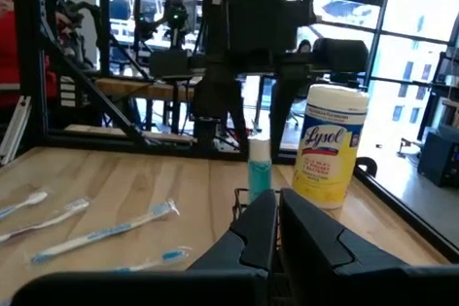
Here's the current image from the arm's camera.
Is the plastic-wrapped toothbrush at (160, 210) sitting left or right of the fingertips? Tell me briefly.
Left for the plastic-wrapped toothbrush at (160, 210).
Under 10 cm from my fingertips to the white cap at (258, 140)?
no
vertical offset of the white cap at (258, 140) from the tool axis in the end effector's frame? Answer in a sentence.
It's 3.3 cm down.
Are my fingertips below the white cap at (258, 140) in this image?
Yes.
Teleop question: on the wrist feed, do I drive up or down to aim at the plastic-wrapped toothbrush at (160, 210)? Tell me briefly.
Needs to go down.
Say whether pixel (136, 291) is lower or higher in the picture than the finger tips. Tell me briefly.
Pixel (136, 291) is lower in the picture.
